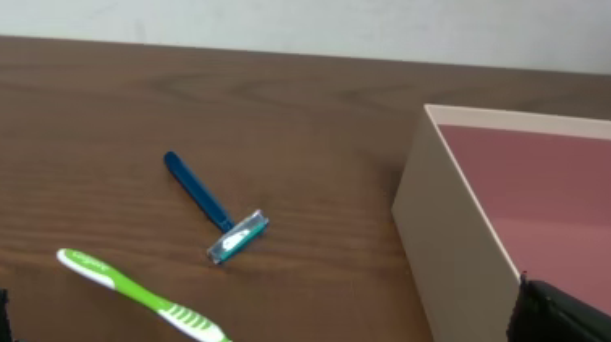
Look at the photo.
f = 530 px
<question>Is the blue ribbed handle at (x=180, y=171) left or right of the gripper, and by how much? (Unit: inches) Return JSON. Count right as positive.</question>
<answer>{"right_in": -2.1}</answer>
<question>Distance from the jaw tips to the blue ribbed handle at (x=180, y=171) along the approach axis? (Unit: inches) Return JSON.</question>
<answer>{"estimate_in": 10.4}</answer>
